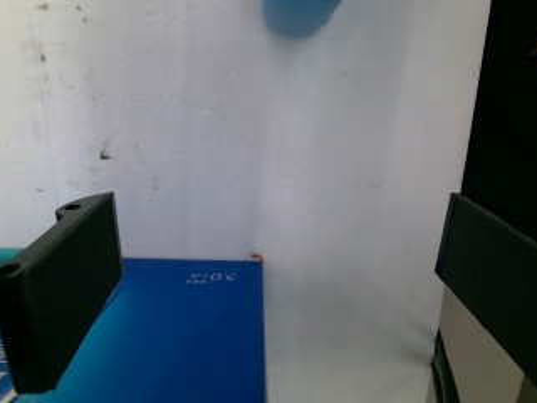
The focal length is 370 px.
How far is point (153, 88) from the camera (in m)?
0.25
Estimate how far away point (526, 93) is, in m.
0.33
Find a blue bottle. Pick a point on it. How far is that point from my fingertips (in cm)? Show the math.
Where the fingertips would meet: at (277, 226), depth ≈ 11.4 cm
Blue bottle: at (294, 17), depth ≈ 23.4 cm
Ahead = object depth - fingertip depth = 23.4 - 11.4 = 12.0 cm
Right of the fingertips ≈ 2.1 cm
Down from the fingertips ≈ -12.6 cm
Total distance = √(ahead² + right² + down²) = √(12.0² + 2.1² + (-12.6)²) = 17.5 cm
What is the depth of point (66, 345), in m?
0.08
